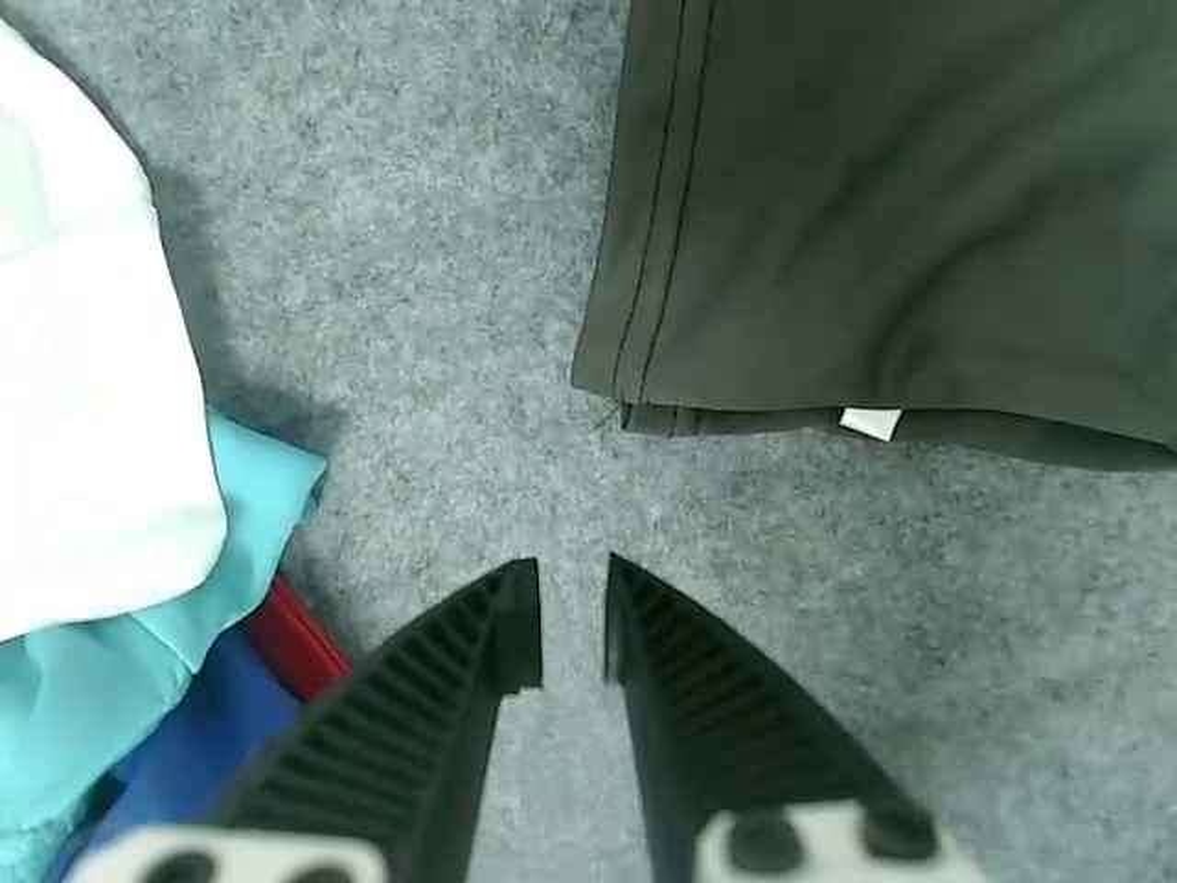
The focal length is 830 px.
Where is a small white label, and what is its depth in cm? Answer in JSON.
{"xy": [868, 424], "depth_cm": 21.4}
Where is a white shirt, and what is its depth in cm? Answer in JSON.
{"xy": [74, 368], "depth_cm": 19.6}
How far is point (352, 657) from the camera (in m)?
0.24
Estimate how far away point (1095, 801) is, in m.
0.25
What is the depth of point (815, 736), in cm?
9.0
